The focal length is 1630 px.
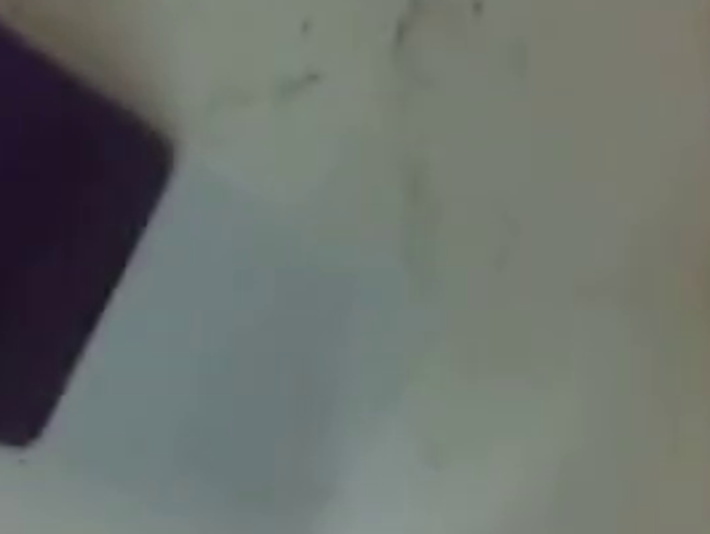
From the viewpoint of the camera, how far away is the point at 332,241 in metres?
0.146

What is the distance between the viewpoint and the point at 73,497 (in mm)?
140

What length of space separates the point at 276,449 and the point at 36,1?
0.143 ft

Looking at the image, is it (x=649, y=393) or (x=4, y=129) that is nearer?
(x=4, y=129)

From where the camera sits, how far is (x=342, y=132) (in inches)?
5.76

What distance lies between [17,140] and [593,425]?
6.2 centimetres

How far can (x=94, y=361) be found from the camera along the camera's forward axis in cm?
14.1

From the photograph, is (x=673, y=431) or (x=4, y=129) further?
(x=673, y=431)

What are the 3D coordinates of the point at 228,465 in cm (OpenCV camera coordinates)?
(-1.1, 1.8, 14.4)

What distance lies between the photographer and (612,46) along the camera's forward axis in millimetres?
154

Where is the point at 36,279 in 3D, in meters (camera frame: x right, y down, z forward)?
(-0.025, 0.001, 0.130)

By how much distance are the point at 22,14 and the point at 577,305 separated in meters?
0.056

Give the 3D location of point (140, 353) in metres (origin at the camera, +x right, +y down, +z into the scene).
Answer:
(-0.019, 0.008, 0.142)

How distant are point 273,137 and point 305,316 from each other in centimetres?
1.6

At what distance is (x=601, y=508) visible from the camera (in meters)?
0.155

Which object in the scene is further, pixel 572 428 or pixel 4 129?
pixel 572 428

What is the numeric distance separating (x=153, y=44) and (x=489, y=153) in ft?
0.105

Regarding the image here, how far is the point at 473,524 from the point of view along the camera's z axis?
151mm

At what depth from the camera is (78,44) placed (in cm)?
13.9

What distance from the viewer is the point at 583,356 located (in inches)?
6.07

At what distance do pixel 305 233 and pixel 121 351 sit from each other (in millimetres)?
19
